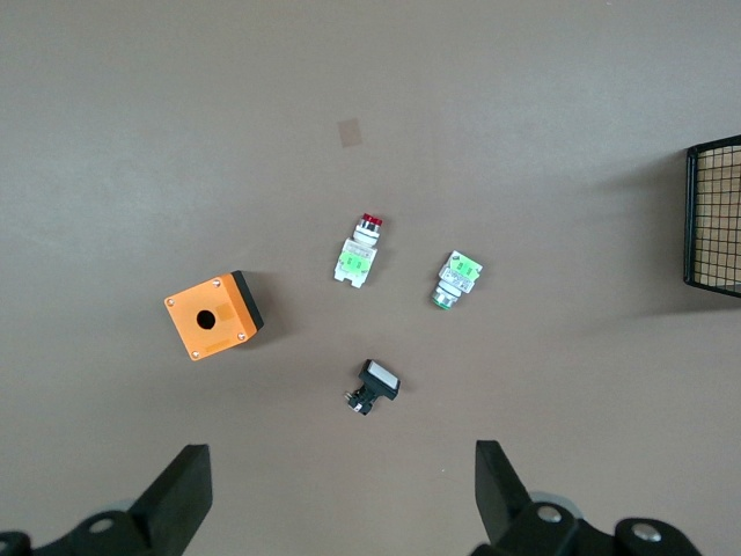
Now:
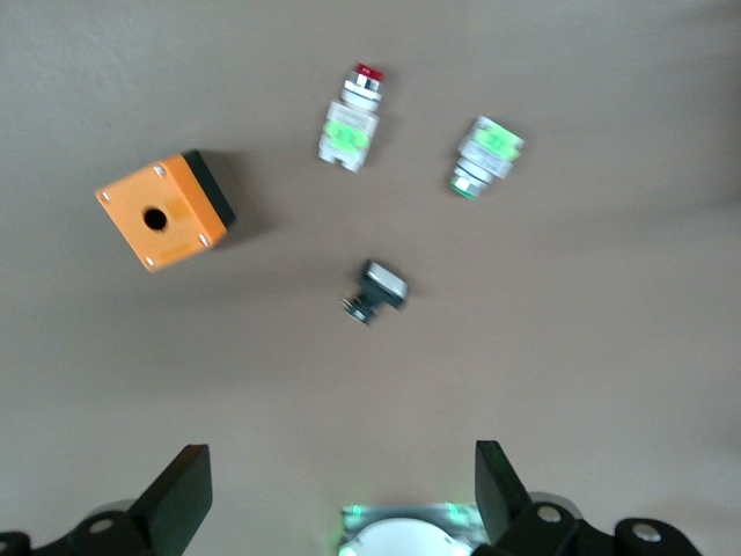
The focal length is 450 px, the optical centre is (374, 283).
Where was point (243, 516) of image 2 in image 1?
out of view
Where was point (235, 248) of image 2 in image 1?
[262, 347]
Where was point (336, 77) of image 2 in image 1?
[348, 222]
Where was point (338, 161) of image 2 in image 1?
[348, 281]
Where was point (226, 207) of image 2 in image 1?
[257, 315]
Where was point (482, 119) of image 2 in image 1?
[454, 253]
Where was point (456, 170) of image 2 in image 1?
[437, 289]
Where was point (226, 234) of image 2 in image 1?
[256, 335]
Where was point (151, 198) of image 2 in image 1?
[205, 304]
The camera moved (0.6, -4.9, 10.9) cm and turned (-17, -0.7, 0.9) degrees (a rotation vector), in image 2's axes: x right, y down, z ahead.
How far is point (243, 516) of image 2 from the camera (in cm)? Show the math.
Match in image 1: out of view, so can't triangulate
Estimated depth ≈ 64.6 cm
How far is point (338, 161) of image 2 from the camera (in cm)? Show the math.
Match in image 1: (348, 281)
Lens distortion: small
With the camera's turn undone = (348, 281) rotated by (17, 0.7, -0.9) degrees = (351, 144)
Disparity in y = 144 - 161 = -17 px
Pixels from centre = 144 - 283 = -139 px
Depth = (focal length × move down - pixels from centre × move ahead) / disparity = (450 × (-4.9) - (-139) × 10.9) / (-17) = (-2205 - (-1515.1)) / (-17) = -689.9 / (-17) = 40.6 cm
